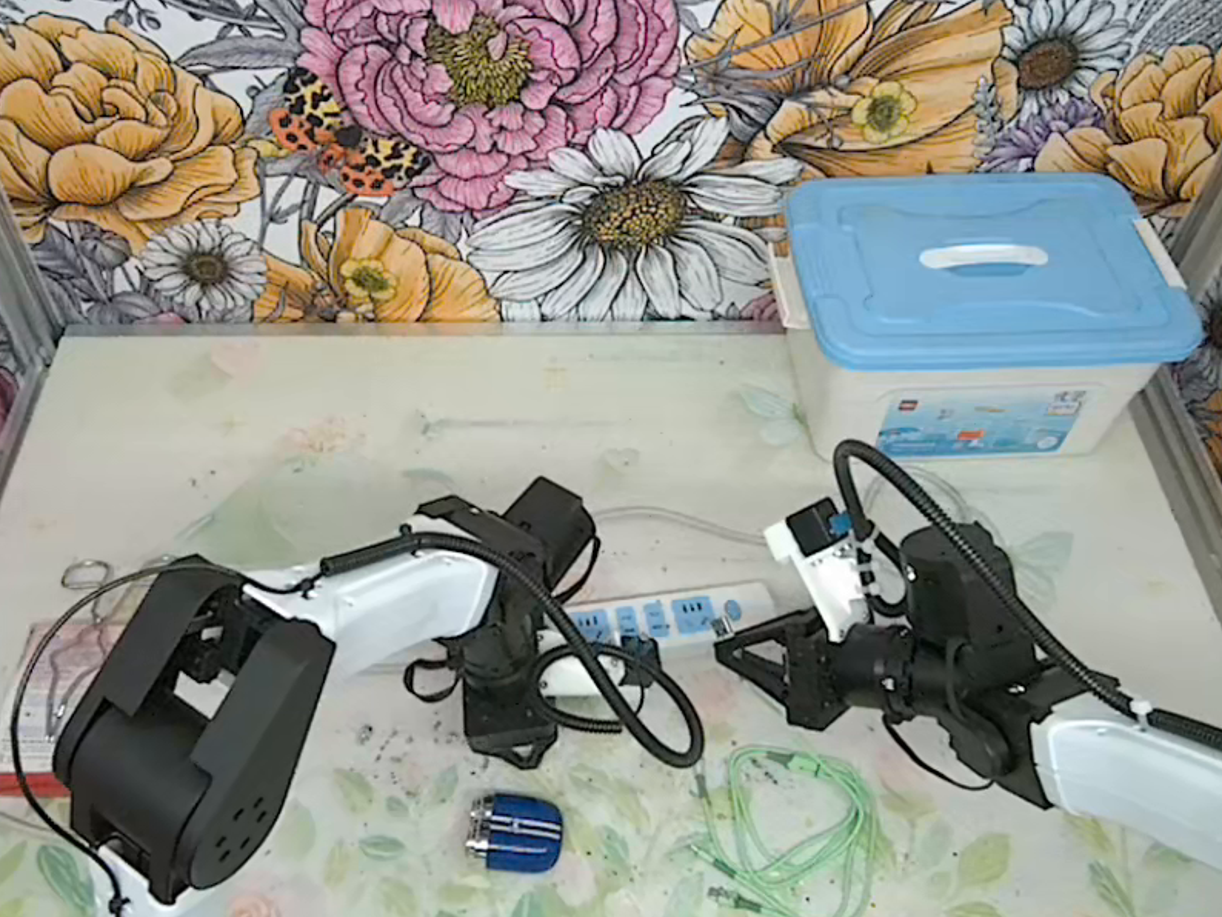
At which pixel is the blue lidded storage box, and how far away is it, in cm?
(925, 316), 101.6 cm
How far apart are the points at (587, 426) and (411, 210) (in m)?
0.280
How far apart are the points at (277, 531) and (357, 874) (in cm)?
33.4
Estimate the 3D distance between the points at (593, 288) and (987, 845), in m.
0.657
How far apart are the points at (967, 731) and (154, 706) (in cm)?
45.5
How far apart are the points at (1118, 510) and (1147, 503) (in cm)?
3.6
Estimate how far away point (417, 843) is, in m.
0.891
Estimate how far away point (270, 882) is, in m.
0.874
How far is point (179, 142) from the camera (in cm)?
110.5
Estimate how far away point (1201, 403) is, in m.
1.211
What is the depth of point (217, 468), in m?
1.123
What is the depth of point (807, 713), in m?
0.780
